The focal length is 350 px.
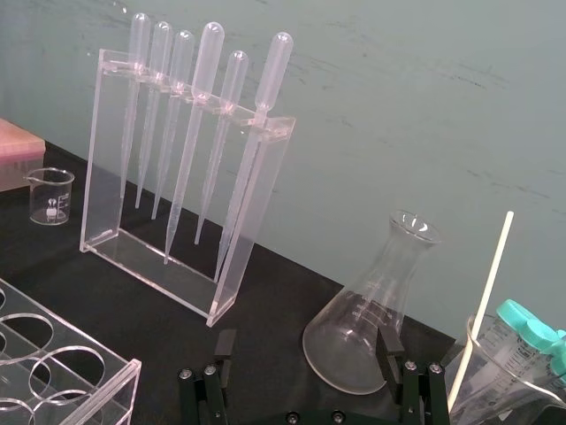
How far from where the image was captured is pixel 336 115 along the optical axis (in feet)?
2.066

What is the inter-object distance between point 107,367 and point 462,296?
25.01 inches

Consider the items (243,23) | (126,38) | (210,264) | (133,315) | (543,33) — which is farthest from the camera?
(126,38)

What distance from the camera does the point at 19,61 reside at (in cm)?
84.9

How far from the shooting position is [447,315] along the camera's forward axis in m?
0.667

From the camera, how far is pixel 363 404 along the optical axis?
288 mm

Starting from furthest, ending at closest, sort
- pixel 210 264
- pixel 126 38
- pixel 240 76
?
pixel 126 38 → pixel 210 264 → pixel 240 76

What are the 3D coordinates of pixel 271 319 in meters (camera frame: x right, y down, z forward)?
(-0.015, 0.099, 0.343)

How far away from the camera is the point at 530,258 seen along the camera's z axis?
586 mm

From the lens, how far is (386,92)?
58.9cm

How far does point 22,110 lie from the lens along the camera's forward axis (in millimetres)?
897

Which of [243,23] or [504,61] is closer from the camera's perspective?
[504,61]

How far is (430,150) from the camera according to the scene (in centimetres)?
59.2

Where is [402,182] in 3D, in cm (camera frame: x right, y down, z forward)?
(20.8, -6.3, 62.4)

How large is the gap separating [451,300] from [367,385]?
0.439m

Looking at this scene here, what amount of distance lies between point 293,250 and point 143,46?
0.528 m

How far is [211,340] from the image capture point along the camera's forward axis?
297 mm

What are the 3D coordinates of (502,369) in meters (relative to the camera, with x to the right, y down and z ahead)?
(0.148, 0.104, 0.236)

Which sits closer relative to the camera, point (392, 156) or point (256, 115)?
point (256, 115)

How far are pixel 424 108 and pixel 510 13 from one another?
167 mm

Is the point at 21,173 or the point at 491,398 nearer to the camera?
the point at 491,398

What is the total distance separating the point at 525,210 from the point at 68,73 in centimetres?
99.0

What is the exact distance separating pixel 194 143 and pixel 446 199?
1.589 ft
